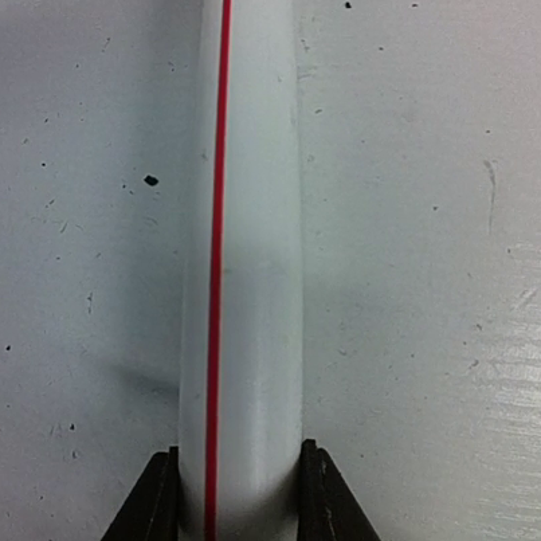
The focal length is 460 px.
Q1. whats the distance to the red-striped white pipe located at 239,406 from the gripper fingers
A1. 21 mm, roughly.

